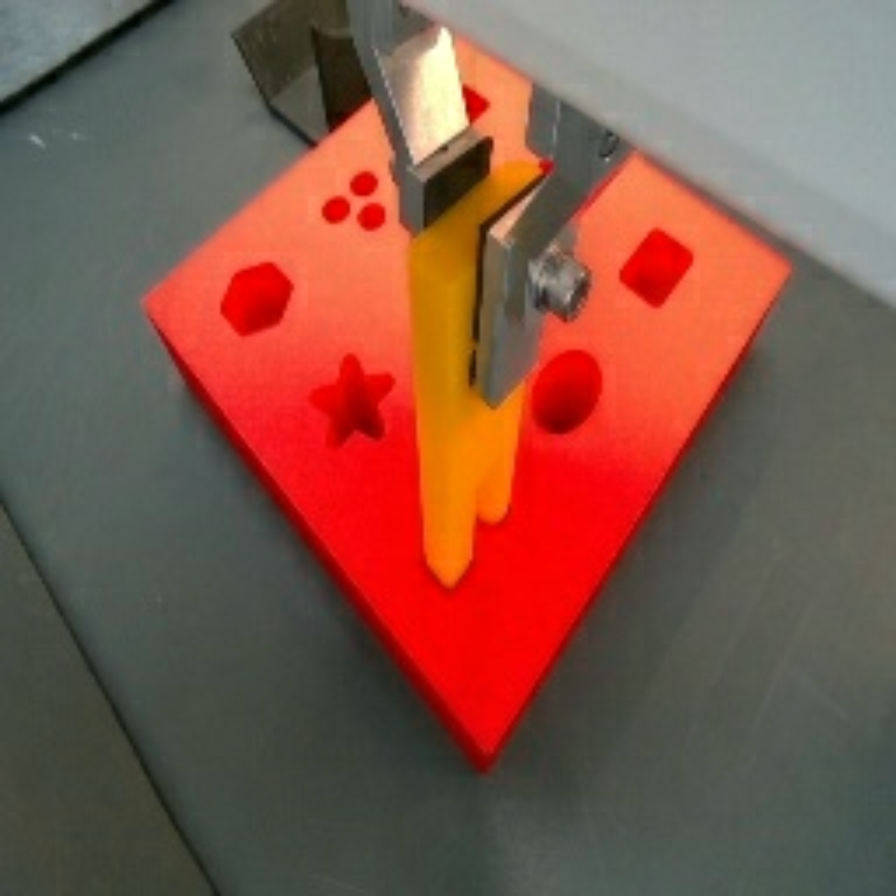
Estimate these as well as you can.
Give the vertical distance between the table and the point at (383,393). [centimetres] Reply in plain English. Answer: It's 4.1cm up.
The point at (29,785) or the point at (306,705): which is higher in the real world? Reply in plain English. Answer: The point at (29,785) is higher.
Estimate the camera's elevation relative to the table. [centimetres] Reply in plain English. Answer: The camera is at 25.2cm.
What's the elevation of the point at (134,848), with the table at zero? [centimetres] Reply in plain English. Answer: It's 1.9cm up.
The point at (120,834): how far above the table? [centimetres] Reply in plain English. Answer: Its height is 2.1cm.
